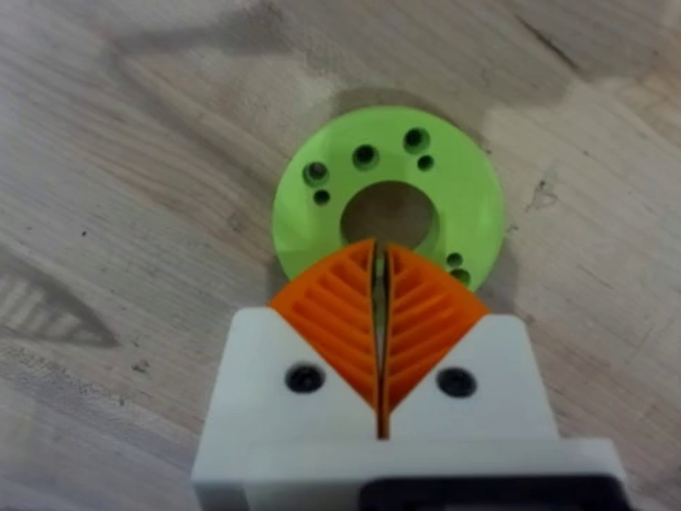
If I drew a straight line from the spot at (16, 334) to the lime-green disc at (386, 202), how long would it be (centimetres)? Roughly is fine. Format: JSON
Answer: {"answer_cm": 17}
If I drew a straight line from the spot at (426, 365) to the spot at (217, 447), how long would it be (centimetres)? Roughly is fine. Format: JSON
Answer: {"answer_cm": 5}
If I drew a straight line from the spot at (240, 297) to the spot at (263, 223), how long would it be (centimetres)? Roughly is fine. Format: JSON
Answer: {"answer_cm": 3}
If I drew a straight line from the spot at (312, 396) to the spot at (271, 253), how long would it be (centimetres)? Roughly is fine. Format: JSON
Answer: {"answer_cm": 11}
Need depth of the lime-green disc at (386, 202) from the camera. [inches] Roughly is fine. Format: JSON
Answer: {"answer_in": 8}
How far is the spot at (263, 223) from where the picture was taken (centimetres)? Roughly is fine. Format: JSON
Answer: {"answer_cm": 22}
